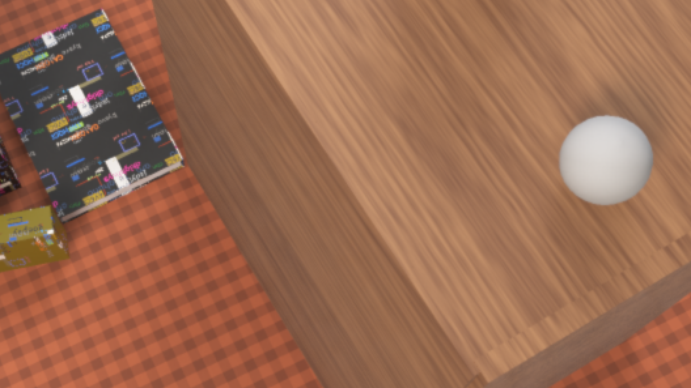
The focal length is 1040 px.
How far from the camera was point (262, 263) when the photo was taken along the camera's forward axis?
2.839ft

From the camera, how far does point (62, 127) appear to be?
97.2 centimetres

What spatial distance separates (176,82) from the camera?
797mm

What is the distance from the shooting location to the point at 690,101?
0.51 metres

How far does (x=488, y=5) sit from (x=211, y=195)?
46.6 cm

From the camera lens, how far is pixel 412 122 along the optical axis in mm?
502

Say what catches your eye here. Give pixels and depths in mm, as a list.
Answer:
- ball (606, 160): 458 mm
- book (84, 115): 977 mm
- box (12, 241): 872 mm

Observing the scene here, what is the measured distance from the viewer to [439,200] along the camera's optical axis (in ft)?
1.60

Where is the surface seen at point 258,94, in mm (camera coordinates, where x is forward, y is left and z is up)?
(561, 47, 54)

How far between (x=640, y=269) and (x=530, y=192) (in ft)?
0.19

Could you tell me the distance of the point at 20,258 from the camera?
911 millimetres

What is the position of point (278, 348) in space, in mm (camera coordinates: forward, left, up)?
(925, 60, -138)

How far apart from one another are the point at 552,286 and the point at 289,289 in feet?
1.17

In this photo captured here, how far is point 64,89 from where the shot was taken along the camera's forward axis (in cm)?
98.6
